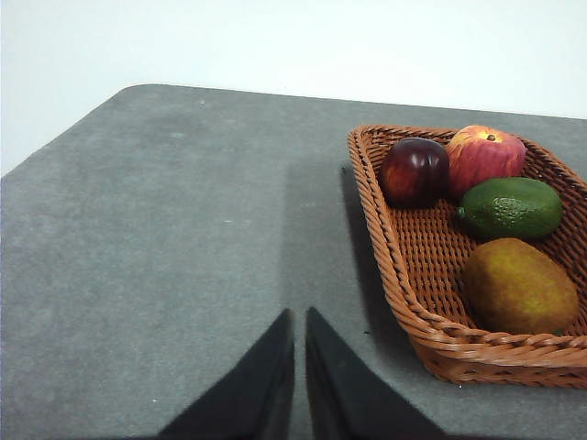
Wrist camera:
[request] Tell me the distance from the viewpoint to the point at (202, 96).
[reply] Roughly 66.8 cm
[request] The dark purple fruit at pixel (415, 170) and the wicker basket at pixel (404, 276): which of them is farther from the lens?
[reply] The dark purple fruit
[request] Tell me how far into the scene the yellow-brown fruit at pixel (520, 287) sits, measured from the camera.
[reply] Roughly 24.5 cm
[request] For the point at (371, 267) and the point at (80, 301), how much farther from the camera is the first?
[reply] Roughly 5.4 cm
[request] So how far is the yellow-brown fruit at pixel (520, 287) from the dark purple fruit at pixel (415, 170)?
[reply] Roughly 14.8 cm
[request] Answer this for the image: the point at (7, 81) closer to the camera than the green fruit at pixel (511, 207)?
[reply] No
